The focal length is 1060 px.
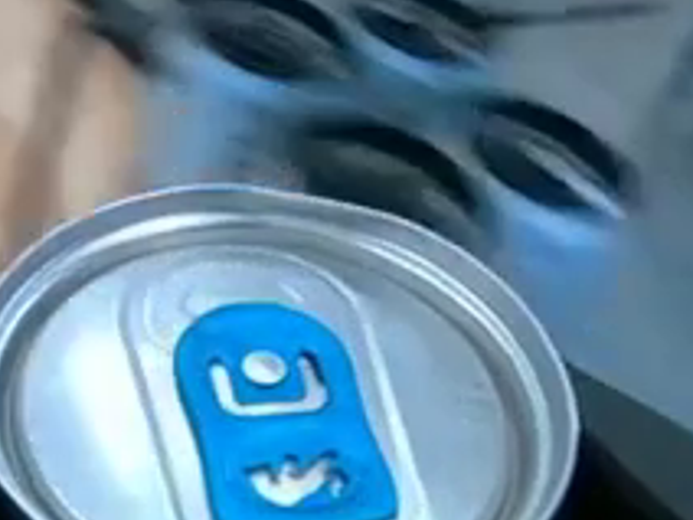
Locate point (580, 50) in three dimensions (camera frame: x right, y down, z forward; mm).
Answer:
(636, -589, 3131)

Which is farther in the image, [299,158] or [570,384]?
[299,158]

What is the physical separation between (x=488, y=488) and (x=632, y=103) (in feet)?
9.96

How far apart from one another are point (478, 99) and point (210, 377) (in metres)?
0.25

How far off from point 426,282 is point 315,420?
22 mm

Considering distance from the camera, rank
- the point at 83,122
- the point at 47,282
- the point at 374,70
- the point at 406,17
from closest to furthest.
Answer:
the point at 47,282 < the point at 374,70 < the point at 406,17 < the point at 83,122

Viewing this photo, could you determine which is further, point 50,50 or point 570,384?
point 50,50

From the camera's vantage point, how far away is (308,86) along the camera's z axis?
309 millimetres

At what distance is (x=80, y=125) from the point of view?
584mm

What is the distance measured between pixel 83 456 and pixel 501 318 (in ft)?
0.14

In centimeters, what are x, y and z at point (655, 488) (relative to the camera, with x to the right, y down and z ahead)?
(2.1, 1.6, 8.2)

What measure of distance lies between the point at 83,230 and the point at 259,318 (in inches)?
0.75

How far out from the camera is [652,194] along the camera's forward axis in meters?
2.68

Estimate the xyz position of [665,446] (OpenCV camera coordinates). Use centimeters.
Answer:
(2.4, 1.4, 8.9)

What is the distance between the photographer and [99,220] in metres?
0.10

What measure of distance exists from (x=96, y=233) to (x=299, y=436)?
29 millimetres

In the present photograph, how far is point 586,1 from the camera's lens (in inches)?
133.37

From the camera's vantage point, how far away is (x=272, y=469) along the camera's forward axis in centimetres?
8.5

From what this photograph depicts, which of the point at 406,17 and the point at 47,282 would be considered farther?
the point at 406,17

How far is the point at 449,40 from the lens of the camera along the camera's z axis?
1.162 ft

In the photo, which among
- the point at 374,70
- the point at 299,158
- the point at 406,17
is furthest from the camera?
the point at 406,17

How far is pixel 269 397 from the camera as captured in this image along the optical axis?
91 mm

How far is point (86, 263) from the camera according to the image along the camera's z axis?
0.10 m
